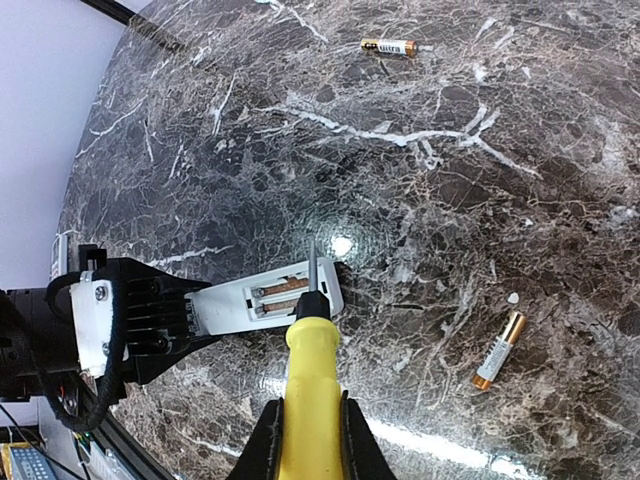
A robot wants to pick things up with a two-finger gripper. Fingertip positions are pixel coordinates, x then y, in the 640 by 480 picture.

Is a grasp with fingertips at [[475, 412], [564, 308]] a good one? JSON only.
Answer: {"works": false, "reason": "slips"}

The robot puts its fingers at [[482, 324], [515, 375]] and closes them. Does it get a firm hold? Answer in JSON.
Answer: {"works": false, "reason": "slips"}

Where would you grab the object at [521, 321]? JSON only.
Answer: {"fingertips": [[472, 335], [525, 364]]}

